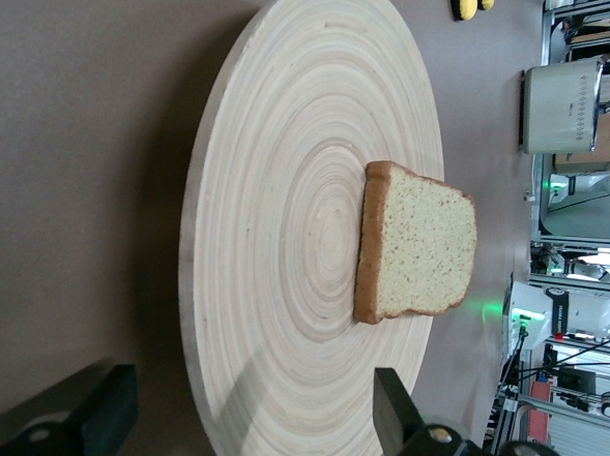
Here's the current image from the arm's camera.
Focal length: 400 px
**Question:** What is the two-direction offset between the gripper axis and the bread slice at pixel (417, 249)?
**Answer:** right 4.5 in; up 1.2 in

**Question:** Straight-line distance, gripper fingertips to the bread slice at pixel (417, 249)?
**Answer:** 7.4 in

